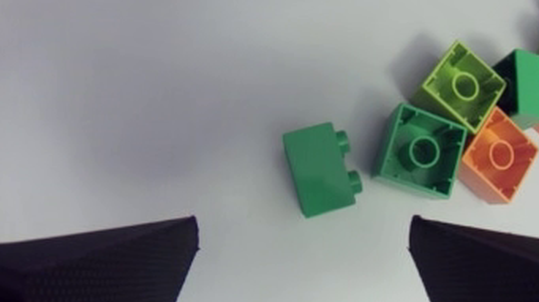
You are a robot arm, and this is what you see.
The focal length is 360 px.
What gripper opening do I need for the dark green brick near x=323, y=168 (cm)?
1.9 cm

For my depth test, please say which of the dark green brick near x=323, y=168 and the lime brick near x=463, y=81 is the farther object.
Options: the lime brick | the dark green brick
the lime brick

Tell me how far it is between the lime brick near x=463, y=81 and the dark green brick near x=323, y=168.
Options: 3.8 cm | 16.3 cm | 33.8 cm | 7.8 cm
7.8 cm

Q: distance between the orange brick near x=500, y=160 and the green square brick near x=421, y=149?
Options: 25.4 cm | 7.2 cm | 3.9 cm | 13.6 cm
3.9 cm

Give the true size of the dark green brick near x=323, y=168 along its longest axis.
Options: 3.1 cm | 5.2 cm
3.1 cm

